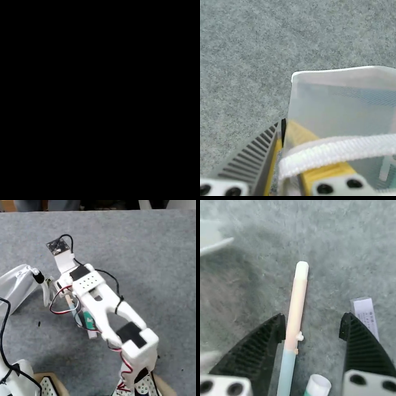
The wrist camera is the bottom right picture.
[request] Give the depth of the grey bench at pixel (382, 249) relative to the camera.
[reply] 15.6 cm.
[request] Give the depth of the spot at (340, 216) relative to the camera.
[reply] 15.8 cm.
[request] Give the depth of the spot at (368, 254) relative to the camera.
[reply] 15.8 cm.
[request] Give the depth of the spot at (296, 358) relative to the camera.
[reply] 17.0 cm.
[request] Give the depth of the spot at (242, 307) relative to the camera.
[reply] 17.0 cm.
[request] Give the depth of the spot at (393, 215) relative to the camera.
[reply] 15.4 cm.
